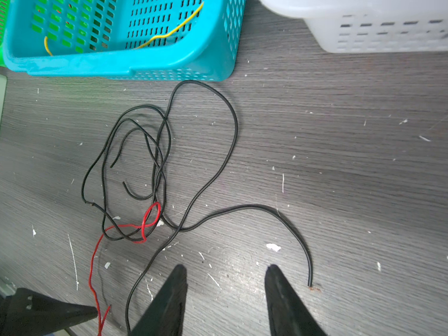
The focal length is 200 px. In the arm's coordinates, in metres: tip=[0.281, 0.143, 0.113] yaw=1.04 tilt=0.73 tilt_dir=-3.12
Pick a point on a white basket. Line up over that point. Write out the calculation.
White basket: at (382, 3)
Where the gripper would land: (230, 273)
Offset right in the image ≈ 0.067 m
Offset up in the image ≈ 0.107 m
Image right, in the arm's axes = (cos(yaw), sin(yaw)) = (cos(1.04), sin(1.04)) = (0.506, 0.862)
Image up, in the arm's axes = (-sin(yaw), cos(yaw)) = (-0.862, 0.506)
Move = offset right * image right + offset up * image up = 0.067 * (0.506, 0.862) + 0.107 * (-0.862, 0.506) = (-0.058, 0.112) m
Goal = tip + move = (0.281, 0.143) + (-0.058, 0.112) = (0.223, 0.255) m
Distance to move = sqrt((-0.058)^2 + 0.112^2) = 0.126 m
Lined up to begin with (within 0.02 m)? 0.126 >= 0.02, so no
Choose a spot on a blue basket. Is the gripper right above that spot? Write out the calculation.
Blue basket: at (96, 19)
Where the gripper would land: (230, 273)
Offset right in the image ≈ -0.219 m
Offset up in the image ≈ 0.243 m
Image right, in the arm's axes = (cos(yaw), sin(yaw)) = (cos(1.04), sin(1.04)) = (0.506, 0.862)
Image up, in the arm's axes = (-sin(yaw), cos(yaw)) = (-0.862, 0.506)
Move = offset right * image right + offset up * image up = -0.219 * (0.506, 0.862) + 0.243 * (-0.862, 0.506) = (-0.320, -0.066) m
Goal = tip + move = (0.281, 0.143) + (-0.320, -0.066) = (-0.039, 0.077) m
Distance to move = sqrt((-0.320)^2 + (-0.066)^2) = 0.327 m
Lined up (within 0.02 m)? 0.327 >= 0.02, so no
